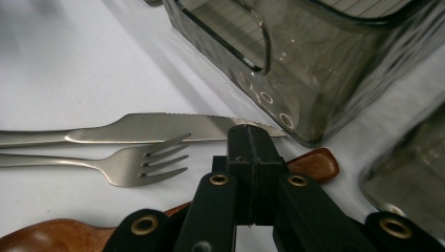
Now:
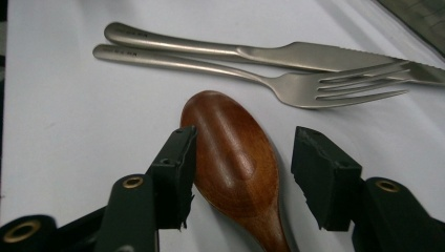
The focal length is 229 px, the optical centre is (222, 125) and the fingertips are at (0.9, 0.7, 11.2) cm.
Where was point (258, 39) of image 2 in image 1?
[97, 116]
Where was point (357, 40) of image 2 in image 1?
[188, 99]
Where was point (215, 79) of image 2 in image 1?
[50, 170]
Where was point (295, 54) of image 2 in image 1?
[124, 128]
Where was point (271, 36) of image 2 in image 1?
[110, 110]
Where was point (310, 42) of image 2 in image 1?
[140, 112]
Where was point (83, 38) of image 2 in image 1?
out of view
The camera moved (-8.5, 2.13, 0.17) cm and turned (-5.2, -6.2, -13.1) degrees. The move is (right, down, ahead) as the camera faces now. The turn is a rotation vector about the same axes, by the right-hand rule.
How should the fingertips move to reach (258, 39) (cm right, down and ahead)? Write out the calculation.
Same point in image 1: (97, 116)
Lens distortion: small
Corrected for the turn = (97, 116) rotated by (5.2, 6.2, 13.1) degrees = (133, 72)
Disparity in x = 133 - 258 = -125 px
Pixels from centre = 133 - 222 = -89 px
Depth = (focal length · move right - pixels from centre · move ahead) / disparity = (229 · (-8.5) - (-89) · 0.17) / (-125) = (-1946.5 - (-15.13)) / (-125) = -1931.37 / (-125) = 15.5 cm
Right of the camera = (x - centre x) · depth / focal length = (258 - 222) · 15.5 / 229 = 2.4 cm
Down from the camera = (y - centre y) · depth / focal length = (39 - 125) · 15.5 / 229 = -5.8 cm
From the fingertips = (right, down, depth) - fingertips = (2.4, -5.8, 15.5) - (0.9, 0.7, 11.2) = (1.5, -6.5, 4.3) cm
Between the fingers? no
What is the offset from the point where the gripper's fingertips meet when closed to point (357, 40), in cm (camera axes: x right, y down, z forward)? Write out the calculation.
Same point in image 1: (188, 99)
Lens distortion: small
Corrected for the turn = (188, 99) rotated by (5.2, 6.2, 13.1) degrees = (222, 74)
Disparity in x = 222 - 357 = -135 px
Pixels from centre = 222 - 222 = 0 px
Depth = (focal length · move right - pixels from centre · move ahead) / disparity = (229 · (-8.5) - 0 · 0.17) / (-135) = (-1946.5 - 0) / (-135) = -1946.5 / (-135) = 14.4 cm
Right of the camera = (x - centre x) · depth / focal length = (357 - 222) · 14.4 / 229 = 8.5 cm
Down from the camera = (y - centre y) · depth / focal length = (40 - 125) · 14.4 / 229 = -5.3 cm
From the fingertips = (right, down, depth) - fingertips = (8.5, -5.3, 14.4) - (0.9, 0.7, 11.2) = (7.6, -6.0, 3.2) cm
Between the fingers? no
